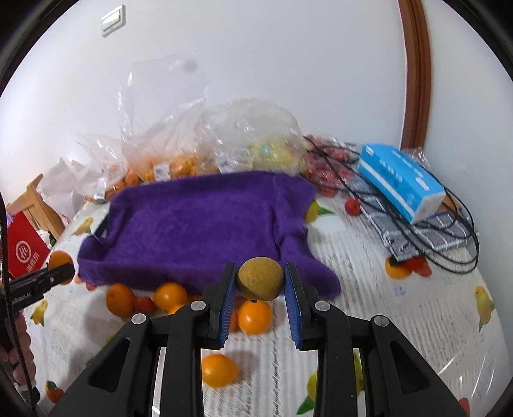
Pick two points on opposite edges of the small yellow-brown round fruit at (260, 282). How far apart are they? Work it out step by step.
Real size: about 2.5 cm
Edge pixels: (260, 257), (260, 301)
Apparent size = 301 - 257 = 44 px
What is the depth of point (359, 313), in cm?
17.0
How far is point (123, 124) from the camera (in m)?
0.23
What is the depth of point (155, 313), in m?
0.19
